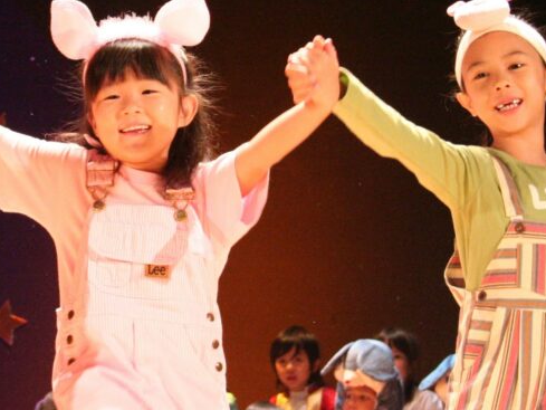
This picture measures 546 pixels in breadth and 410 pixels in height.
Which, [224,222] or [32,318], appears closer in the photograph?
[224,222]

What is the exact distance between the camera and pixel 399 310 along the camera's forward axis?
5.76 m

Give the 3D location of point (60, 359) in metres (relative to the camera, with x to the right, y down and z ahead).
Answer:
(-0.46, 0.33, 2.72)

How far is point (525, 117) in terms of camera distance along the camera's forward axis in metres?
3.30

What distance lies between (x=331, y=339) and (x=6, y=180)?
3.07 m

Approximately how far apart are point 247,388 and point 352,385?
1140mm

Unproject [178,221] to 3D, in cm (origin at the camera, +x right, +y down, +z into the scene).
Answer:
(-21, 4, 277)

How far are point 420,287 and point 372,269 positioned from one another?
23cm

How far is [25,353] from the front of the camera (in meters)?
5.75

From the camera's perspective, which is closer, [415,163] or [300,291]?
[415,163]

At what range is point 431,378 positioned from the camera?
5.20m

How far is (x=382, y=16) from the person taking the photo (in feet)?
19.0

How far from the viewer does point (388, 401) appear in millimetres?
4694

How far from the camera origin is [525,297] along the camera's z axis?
10.1 ft

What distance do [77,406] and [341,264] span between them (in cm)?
333

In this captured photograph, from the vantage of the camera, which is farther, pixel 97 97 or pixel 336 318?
pixel 336 318

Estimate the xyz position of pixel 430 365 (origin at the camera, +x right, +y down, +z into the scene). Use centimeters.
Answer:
(70, 71, 573)

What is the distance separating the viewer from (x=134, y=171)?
2.85 metres

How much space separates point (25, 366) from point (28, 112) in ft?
3.87

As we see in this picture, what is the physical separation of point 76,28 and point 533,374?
52.8 inches

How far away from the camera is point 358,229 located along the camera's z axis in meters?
5.82
